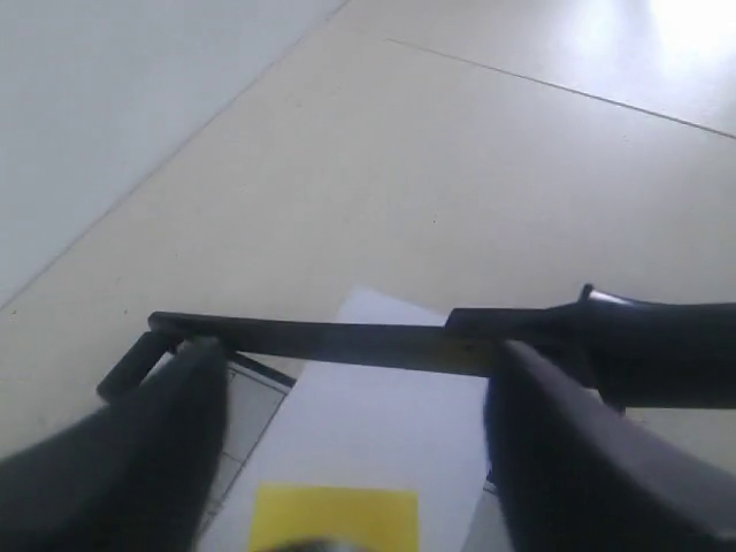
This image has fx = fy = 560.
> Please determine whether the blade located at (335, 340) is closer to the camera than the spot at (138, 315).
Yes.
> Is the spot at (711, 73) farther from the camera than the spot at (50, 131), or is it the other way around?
The spot at (711, 73).
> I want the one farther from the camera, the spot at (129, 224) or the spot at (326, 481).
The spot at (129, 224).
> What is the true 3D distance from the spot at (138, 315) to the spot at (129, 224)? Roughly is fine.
About 0.08 m.
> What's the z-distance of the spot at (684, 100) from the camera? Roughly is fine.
About 0.52 m.
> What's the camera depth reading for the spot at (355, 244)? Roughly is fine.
About 0.41 m.
